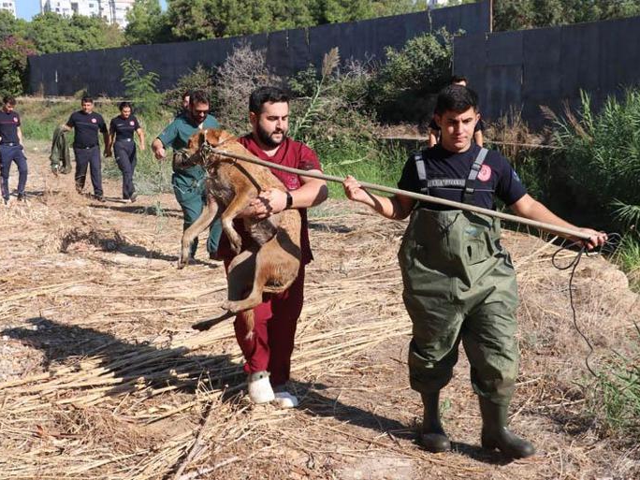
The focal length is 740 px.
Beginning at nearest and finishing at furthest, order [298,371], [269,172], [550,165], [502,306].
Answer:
[502,306] → [269,172] → [298,371] → [550,165]

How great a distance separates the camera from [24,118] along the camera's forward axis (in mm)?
31173

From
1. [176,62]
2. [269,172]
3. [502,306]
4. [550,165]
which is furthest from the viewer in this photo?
[176,62]

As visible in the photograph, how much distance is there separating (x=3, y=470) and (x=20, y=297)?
3.10 m

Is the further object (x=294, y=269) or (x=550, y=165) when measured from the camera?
(x=550, y=165)

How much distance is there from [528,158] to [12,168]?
11.9 meters

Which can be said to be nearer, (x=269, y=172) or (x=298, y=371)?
(x=269, y=172)

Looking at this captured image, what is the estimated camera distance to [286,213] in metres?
4.31

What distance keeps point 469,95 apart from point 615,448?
6.92ft

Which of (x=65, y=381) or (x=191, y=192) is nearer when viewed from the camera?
(x=65, y=381)

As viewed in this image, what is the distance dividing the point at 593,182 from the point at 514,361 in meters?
8.01

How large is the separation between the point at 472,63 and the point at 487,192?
13194 mm

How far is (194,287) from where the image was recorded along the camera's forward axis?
7.31 metres

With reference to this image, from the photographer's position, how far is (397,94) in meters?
18.4

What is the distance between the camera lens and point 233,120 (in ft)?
53.9

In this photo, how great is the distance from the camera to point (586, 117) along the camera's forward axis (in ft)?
37.6

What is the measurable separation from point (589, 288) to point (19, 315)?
5.13 m

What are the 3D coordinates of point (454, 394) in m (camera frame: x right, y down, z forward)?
(0.88, 1.01, 4.86)

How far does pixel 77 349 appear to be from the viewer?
18.5ft

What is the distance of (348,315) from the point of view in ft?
20.9

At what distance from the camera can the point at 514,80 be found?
15.5 meters

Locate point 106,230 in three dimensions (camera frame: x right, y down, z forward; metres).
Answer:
(-2.80, -0.12, 9.78)

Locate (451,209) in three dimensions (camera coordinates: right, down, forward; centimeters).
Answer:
(65, -15, 369)
